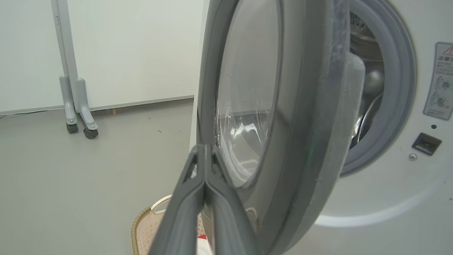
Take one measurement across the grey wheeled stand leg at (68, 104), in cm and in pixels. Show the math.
Real size ≈ 31.1 cm
Endpoints: (64, 74), (73, 133)
Size in the image = √((73 - 64)² + (133 - 74)²) = 60 px
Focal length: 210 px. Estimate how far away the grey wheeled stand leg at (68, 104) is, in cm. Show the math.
Depth = focal length · real size / size in the image = 210 · 31.1 / 60 = 108.8 cm
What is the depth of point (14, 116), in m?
1.30
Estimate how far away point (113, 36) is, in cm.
108.9
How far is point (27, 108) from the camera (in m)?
1.11
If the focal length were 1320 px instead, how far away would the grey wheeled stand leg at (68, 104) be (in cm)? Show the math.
Depth = focal length · real size / size in the image = 1320 · 31.1 / 60 = 684.2 cm
